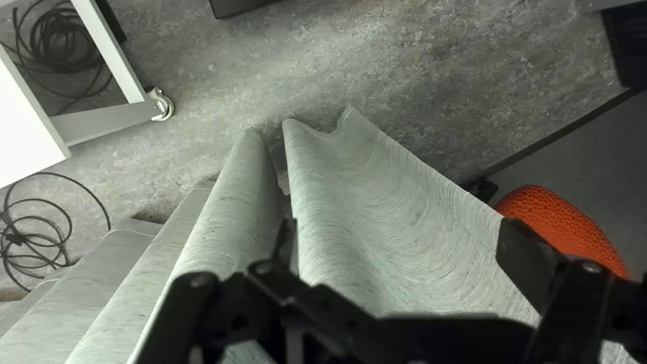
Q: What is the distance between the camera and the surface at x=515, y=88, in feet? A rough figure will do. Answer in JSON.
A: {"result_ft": 4}
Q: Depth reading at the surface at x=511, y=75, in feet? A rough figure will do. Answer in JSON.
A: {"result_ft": 4}
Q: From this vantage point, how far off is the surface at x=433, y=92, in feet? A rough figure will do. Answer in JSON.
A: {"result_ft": 4}
